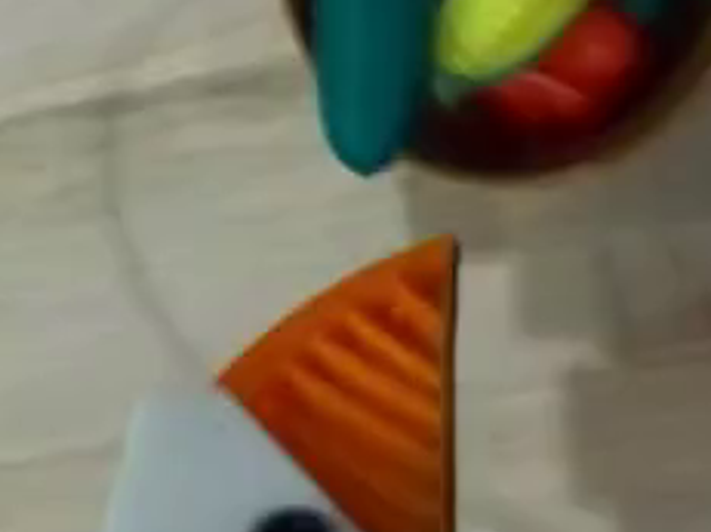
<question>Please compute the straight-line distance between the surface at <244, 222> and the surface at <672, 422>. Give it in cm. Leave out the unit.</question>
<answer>18.2</answer>
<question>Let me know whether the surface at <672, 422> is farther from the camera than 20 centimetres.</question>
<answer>yep</answer>
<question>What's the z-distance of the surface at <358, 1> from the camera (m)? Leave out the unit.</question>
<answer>0.345</answer>
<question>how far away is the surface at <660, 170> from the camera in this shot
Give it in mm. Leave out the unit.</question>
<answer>415</answer>
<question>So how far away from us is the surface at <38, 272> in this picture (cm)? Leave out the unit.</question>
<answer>46.1</answer>
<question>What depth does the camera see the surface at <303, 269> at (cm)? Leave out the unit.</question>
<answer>44.0</answer>
